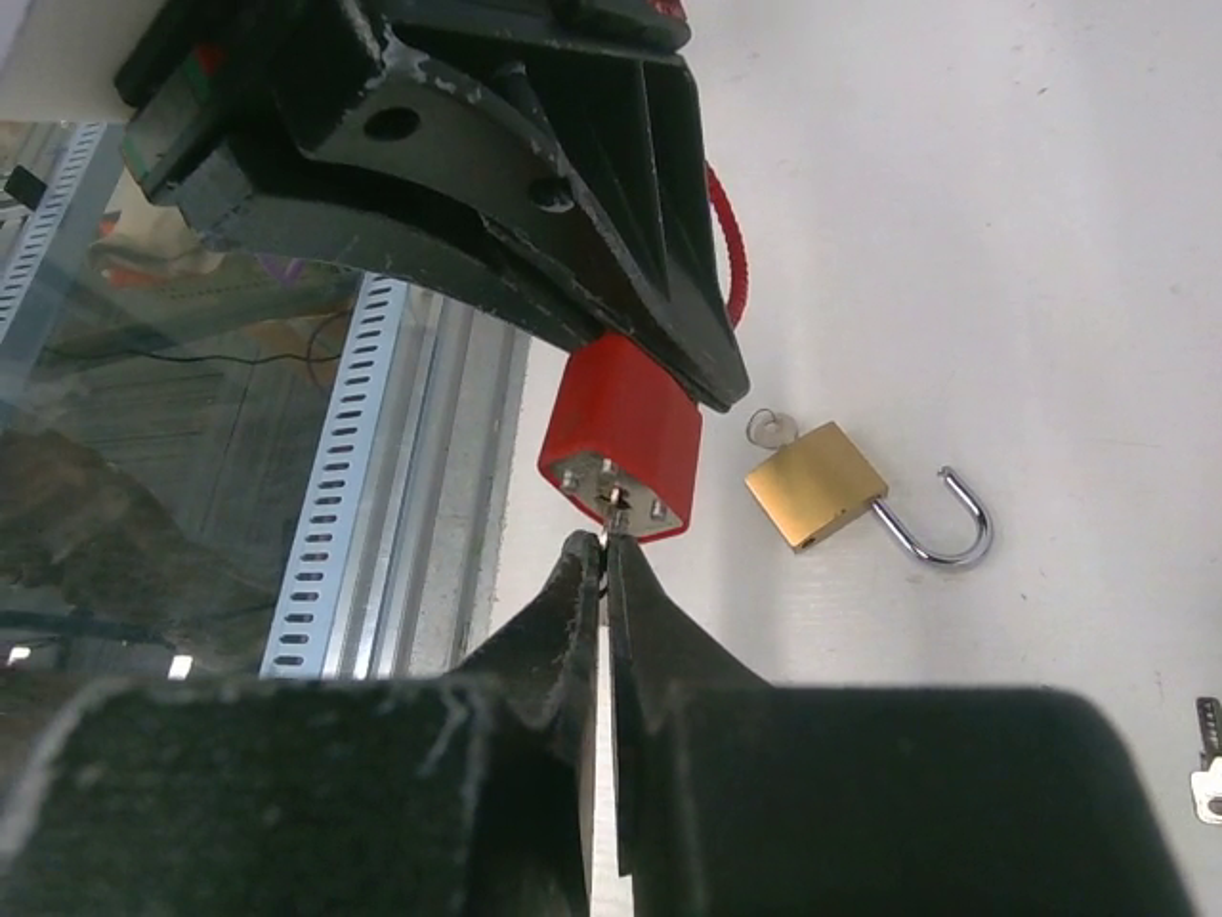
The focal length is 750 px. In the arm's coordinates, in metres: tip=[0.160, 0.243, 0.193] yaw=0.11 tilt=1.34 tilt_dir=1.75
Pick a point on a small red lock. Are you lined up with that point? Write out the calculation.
Small red lock: pixel (625, 425)
Going straight down, the gripper lands at: (736, 689)
Gap right in the image ≈ 0.007 m (as if seen from straight overhead; perspective puts the point's pixel left of the landing spot)
Gap up in the image ≈ 0.021 m
Image right, in the arm's axes = (cos(yaw), sin(yaw)) = (cos(0.11), sin(0.11)) = (0.994, 0.110)
Image up, in the arm's axes = (-sin(yaw), cos(yaw)) = (-0.110, 0.994)
Move = gap right * image right + gap up * image up = 0.007 * (0.994, 0.110) + 0.021 * (-0.110, 0.994) = (0.005, 0.022) m
Target = tip + move = (0.160, 0.243) + (0.005, 0.022) = (0.165, 0.265) m
Length of the move = sqrt(0.005^2 + 0.022^2) = 0.023 m
Lined up (within 0.02 m)? 0.023 >= 0.02, so no
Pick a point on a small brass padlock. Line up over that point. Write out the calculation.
Small brass padlock: pixel (816, 486)
Going straight down, the gripper lands at: (736, 689)
Gap right in the image ≈ 0.042 m
Gap up in the image ≈ 0.080 m
Image right, in the arm's axes = (cos(yaw), sin(yaw)) = (cos(0.11), sin(0.11)) = (0.994, 0.110)
Image up, in the arm's axes = (-sin(yaw), cos(yaw)) = (-0.110, 0.994)
Move = gap right * image right + gap up * image up = 0.042 * (0.994, 0.110) + 0.080 * (-0.110, 0.994) = (0.033, 0.084) m
Target = tip + move = (0.160, 0.243) + (0.033, 0.084) = (0.193, 0.327) m
Length of the move = sqrt(0.033^2 + 0.084^2) = 0.090 m
Lined up before moving (within 0.02 m)? 0.090 >= 0.02, so no
